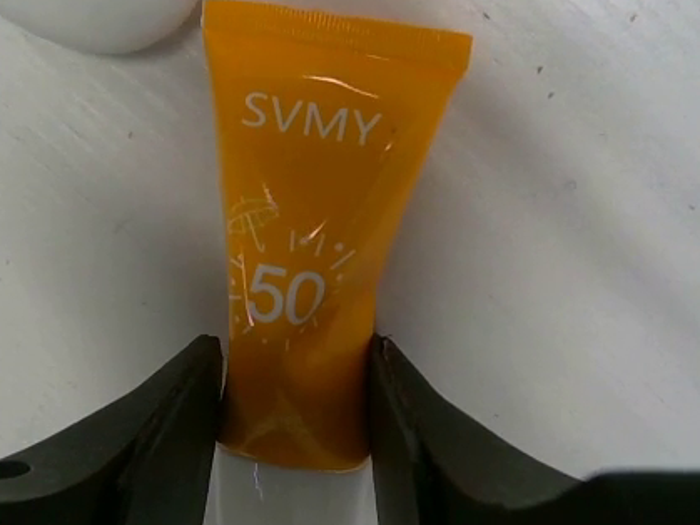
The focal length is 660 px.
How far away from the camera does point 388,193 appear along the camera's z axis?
12.0cm

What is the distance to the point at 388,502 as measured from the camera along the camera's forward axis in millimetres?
103

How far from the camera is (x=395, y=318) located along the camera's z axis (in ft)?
0.483

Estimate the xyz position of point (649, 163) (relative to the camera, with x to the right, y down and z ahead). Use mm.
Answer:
(58, -19, 129)

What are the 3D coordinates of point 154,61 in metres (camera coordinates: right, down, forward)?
(-0.037, -0.039, 0.124)

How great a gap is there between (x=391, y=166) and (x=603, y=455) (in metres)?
0.095

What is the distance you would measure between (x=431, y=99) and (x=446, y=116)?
1.3 centimetres

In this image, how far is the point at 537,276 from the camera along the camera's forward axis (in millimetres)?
141

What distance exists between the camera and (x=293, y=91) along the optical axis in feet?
0.363

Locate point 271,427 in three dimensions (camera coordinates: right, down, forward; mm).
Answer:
(-16, 34, 134)

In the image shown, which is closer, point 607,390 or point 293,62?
point 293,62

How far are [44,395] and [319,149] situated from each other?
0.335ft

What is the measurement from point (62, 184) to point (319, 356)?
66mm

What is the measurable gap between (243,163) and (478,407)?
3.27 inches

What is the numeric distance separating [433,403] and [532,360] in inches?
2.21

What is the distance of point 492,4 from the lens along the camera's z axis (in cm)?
11.8

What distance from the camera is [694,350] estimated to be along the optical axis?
147 mm

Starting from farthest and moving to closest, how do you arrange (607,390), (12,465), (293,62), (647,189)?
(607,390)
(647,189)
(293,62)
(12,465)

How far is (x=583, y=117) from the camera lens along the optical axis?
4.96 inches

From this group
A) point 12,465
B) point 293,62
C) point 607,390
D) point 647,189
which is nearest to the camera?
point 12,465

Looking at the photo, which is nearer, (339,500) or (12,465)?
(12,465)

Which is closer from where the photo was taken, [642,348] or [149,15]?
[149,15]

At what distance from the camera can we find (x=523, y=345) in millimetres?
149
